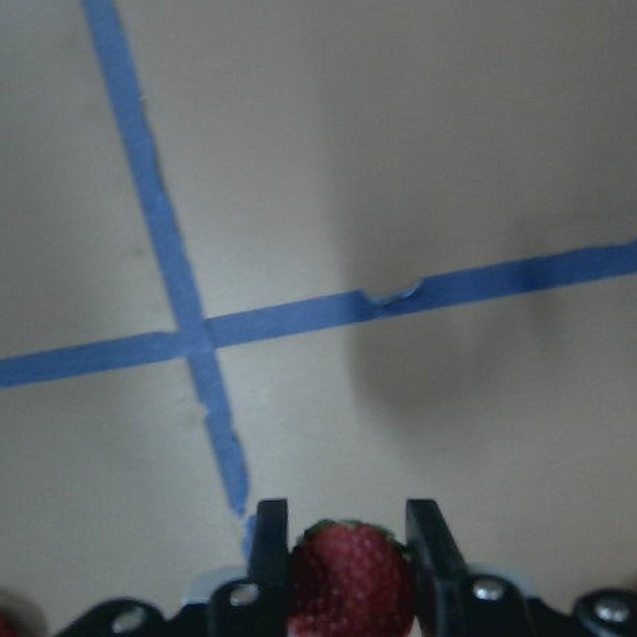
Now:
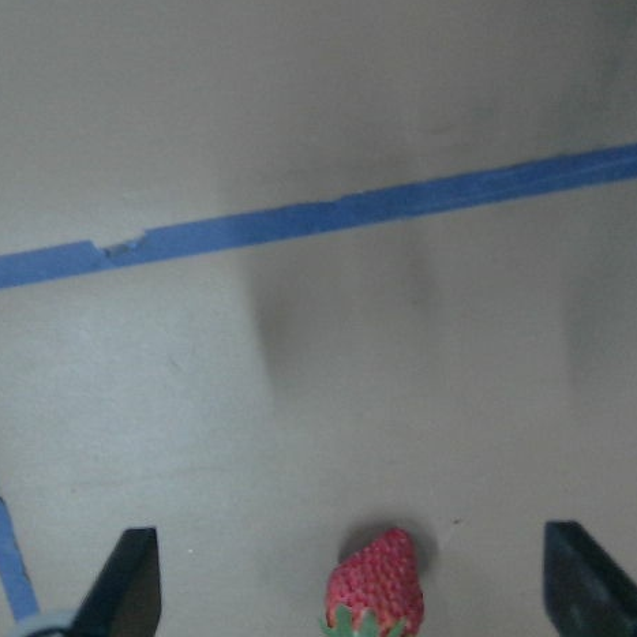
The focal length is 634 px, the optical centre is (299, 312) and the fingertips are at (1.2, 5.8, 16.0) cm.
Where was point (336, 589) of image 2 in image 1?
out of view
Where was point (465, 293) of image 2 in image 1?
out of view
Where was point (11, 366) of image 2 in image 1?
[282, 412]
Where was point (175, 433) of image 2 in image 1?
[445, 478]
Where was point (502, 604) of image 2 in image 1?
out of view
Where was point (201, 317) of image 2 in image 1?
[479, 364]
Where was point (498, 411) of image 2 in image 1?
out of view
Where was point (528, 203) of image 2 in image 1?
out of view
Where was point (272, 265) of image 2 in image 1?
[557, 310]
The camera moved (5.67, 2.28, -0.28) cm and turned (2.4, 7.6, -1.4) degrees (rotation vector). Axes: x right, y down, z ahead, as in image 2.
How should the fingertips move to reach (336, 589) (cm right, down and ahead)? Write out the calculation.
Same point in image 1: out of view, so can't triangulate
Depth by eye ≈ 19.6 cm
Right of the camera = (x − centre x) × depth ÷ focal length = (336 − 299) × 19.6 ÷ 634 = 1.1 cm
Down from the camera = (y − centre y) × depth ÷ focal length = (589 − 312) × 19.6 ÷ 634 = 8.6 cm
From the fingertips = (right, down, depth) − fingertips = (1.1, 8.6, 19.6) − (1.2, 5.8, 16.0) = (-0.1, 2.8, 3.6) cm
Would the fingertips close on that exact spot? no
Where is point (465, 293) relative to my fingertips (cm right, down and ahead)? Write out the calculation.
Same point in image 1: out of view, so can't triangulate
Depth by eye ≈ 19.2 cm
Right of the camera = (x − centre x) × depth ÷ focal length = (465 − 299) × 19.2 ÷ 634 = 5.0 cm
Down from the camera = (y − centre y) × depth ÷ focal length = (293 − 312) × 19.2 ÷ 634 = -0.6 cm
From the fingertips = (right, down, depth) − fingertips = (5.0, -0.6, 19.2) − (1.2, 5.8, 16.0) = (3.8, -6.4, 3.2) cm
Would the fingertips close on that exact spot? no
